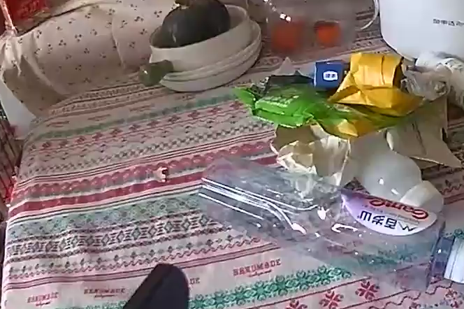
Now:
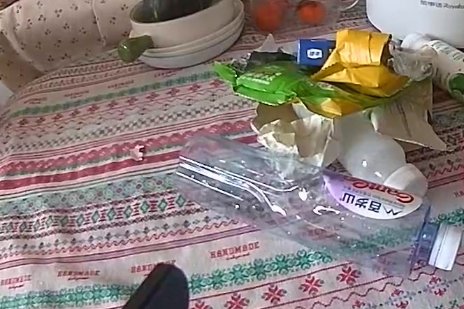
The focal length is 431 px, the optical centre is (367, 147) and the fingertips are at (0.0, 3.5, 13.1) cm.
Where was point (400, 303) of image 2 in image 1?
out of view
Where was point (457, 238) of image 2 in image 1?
out of view
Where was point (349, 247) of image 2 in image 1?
[368, 263]
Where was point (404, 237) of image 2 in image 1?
[421, 252]
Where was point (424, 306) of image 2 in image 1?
out of view
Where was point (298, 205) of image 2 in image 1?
[317, 223]
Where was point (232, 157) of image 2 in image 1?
[252, 178]
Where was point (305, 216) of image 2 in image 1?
[325, 233]
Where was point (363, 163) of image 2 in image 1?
[380, 181]
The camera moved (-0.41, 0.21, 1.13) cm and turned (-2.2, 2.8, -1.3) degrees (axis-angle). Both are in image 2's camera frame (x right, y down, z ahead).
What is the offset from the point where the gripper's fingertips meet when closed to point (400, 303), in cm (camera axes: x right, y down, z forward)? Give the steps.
Same point in image 1: out of view, so can't triangulate
Depth by eye ~ 29.4 cm
Right of the camera ~ 2.4 cm
Down from the camera ~ 11.2 cm
Offset = (right, down, depth) - fingertips = (2.4, 11.2, 29.4) - (0.0, 3.5, 13.1) = (2.4, 7.7, 16.3) cm
Between the fingers? no
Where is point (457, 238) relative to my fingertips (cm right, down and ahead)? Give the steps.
Same point in image 1: out of view, so can't triangulate
Depth by eye ~ 28.4 cm
Right of the camera ~ 6.1 cm
Down from the camera ~ 6.2 cm
Offset = (right, down, depth) - fingertips = (6.1, 6.2, 28.4) - (0.0, 3.5, 13.1) = (6.1, 2.7, 15.3) cm
Between the fingers? no
